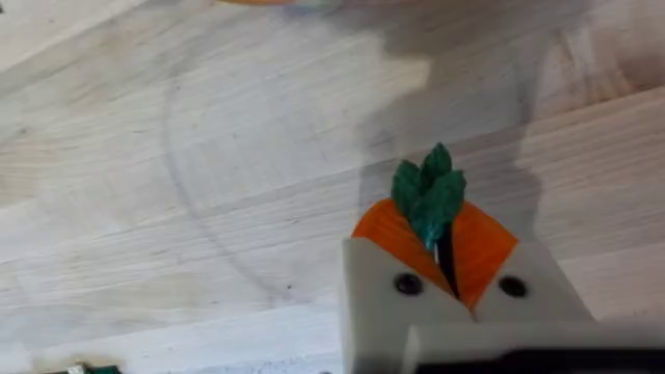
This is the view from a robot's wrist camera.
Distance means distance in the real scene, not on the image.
Input: Can you measure the spot at pixel (313, 325) to the spot at pixel (135, 91)? Reply in plain English.
Output: Roughly 8.4 inches.
Input: Distance between the spot at pixel (171, 201) and the spot at pixel (48, 157) please
Reply in plain English.
Output: ~4.2 inches
Input: How far is the spot at pixel (236, 144) from the spot at pixel (570, 240)? Reply in plain English.
Output: Approximately 8.8 inches.
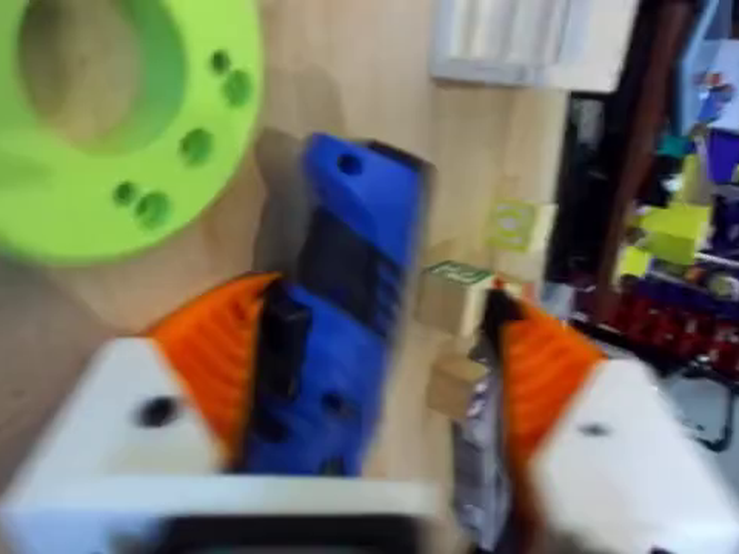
Input: Can you measure the blue screwdriver seen at (347, 262) to the spot at pixel (625, 228)? Reply in plain English.
Output: Roughly 45.7 inches.
Input: Distance between the spot at pixel (648, 82) and the spot at pixel (687, 348) please
Reply in plain English.
Output: ~83.0 inches
Input: How far is the spot at pixel (656, 327) from the spot at pixel (40, 430)? Reply in plain English.
Output: Approximately 127.5 inches.
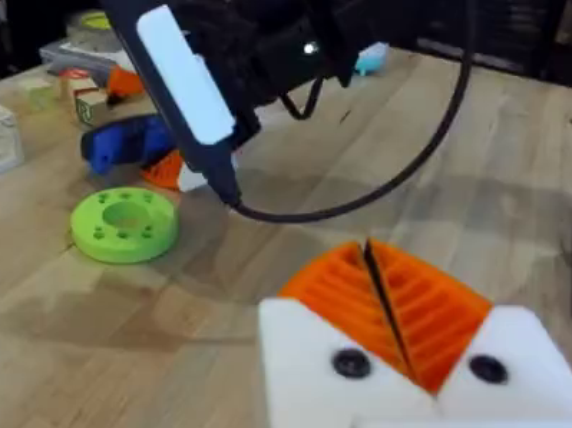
Input: Can you measure the screwdriver seen at (116, 145) to the disc seen at (125, 225)? Reply in plain English.
Output: Roughly 3.0 inches.
Input: Distance between the spot at pixel (228, 394) and the spot at pixel (86, 349) please
Reply in plain English.
Output: ~3.9 inches
Input: How far is the spot at pixel (336, 100) from the spot at pixel (519, 0)? Reply in plain English.
Output: Approximately 50.3 inches.
